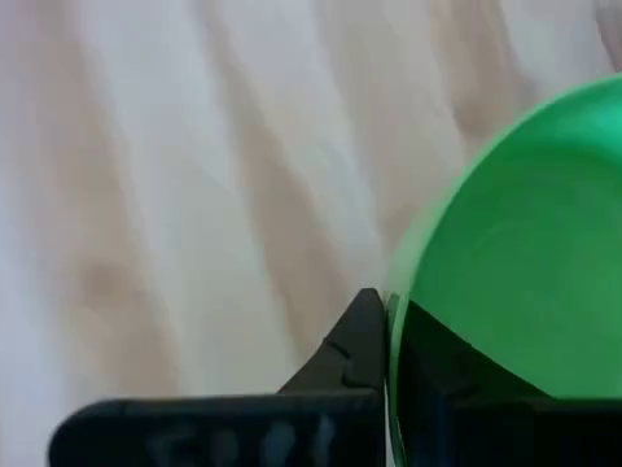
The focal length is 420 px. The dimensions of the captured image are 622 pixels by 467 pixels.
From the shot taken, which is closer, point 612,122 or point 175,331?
point 612,122

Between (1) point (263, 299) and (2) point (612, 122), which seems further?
(1) point (263, 299)

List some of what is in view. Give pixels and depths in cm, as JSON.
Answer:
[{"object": "bowl", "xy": [529, 260], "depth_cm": 12.8}]

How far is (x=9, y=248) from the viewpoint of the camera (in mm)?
164

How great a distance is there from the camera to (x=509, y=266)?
0.128 m

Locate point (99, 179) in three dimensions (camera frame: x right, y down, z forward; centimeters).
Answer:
(-7.9, -2.0, 16.5)

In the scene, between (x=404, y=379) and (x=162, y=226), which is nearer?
(x=404, y=379)

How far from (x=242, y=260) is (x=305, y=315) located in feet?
0.105

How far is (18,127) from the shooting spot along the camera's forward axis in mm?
167

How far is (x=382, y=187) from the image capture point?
0.165m

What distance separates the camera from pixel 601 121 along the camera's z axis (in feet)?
0.352

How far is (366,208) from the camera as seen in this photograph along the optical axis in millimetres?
165

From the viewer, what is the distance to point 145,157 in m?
0.166

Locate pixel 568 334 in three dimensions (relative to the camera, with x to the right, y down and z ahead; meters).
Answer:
(0.084, 0.033, 0.129)

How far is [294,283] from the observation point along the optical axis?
6.41 inches

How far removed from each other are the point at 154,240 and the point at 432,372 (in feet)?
0.417

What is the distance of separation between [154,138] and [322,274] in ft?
0.270

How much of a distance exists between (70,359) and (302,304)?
0.087 m
